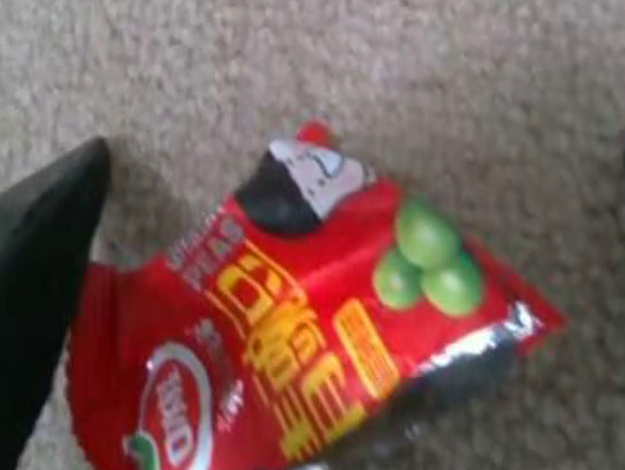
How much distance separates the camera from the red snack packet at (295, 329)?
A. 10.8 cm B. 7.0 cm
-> A
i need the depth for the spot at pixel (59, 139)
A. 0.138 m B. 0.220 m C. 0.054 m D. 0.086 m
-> A
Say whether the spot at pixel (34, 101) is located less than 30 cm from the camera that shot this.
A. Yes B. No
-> A
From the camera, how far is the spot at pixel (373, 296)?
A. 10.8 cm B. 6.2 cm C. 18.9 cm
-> A
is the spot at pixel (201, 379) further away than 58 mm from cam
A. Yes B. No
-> A
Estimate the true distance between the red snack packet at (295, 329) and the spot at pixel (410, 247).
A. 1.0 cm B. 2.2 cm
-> B
